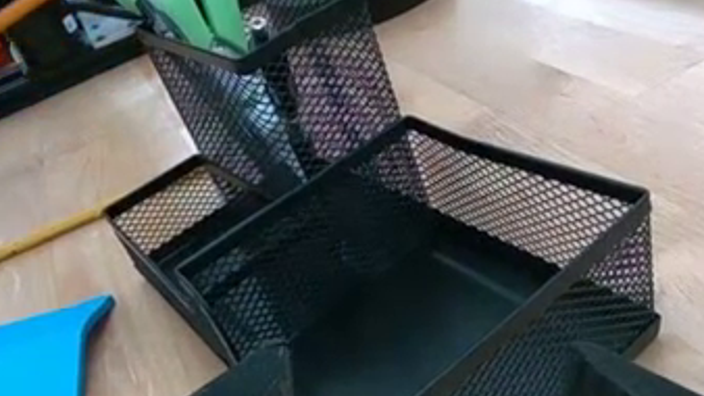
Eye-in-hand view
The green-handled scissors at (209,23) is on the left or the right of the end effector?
Left

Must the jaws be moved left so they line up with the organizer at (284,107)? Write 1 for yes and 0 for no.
1

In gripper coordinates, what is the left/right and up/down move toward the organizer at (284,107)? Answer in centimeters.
3.8 cm to the left, then 2.2 cm up

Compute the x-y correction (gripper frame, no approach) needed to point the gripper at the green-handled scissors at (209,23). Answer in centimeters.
7.6 cm to the left, then 4.7 cm up

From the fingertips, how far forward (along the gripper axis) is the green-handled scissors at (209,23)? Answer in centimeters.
20.4 cm

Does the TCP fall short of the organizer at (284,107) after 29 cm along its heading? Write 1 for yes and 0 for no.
0

